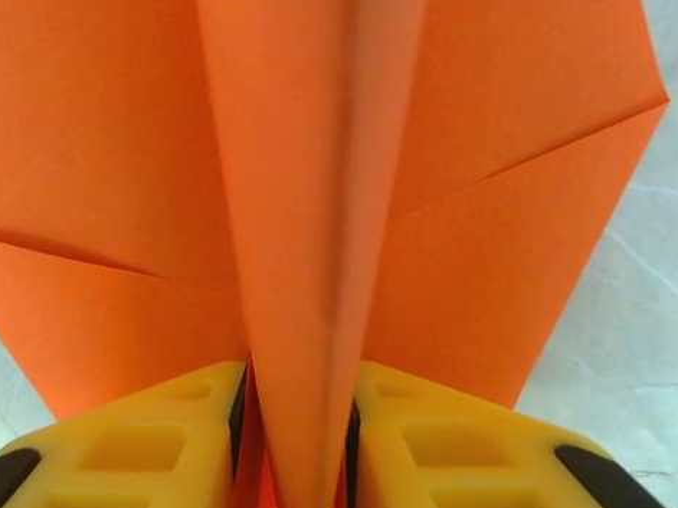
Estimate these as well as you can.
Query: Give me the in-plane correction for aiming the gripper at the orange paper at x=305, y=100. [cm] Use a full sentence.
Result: Centering the claw on the orange paper at x=305, y=100 means moving it 0.1 cm to the right and 4.7 cm up.
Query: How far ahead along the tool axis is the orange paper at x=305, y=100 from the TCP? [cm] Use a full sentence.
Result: The fingertips would draw even with the orange paper at x=305, y=100 after a forward move of 0.6 cm.
